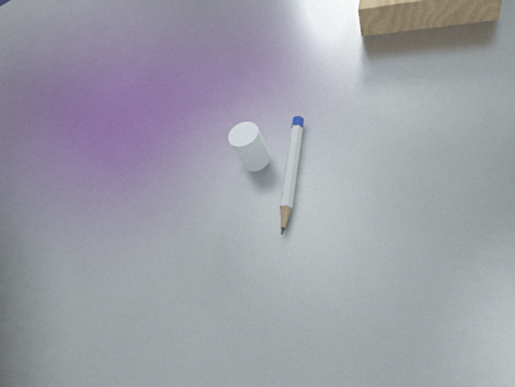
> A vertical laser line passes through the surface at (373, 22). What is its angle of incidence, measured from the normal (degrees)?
90°
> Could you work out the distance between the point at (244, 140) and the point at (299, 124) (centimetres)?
5.1 cm
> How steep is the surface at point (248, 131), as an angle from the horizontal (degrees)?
0°
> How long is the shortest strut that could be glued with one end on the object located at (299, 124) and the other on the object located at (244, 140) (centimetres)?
1.6 cm
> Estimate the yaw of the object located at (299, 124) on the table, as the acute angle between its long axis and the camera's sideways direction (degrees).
80°
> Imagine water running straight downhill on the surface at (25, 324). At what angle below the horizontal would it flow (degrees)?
0°
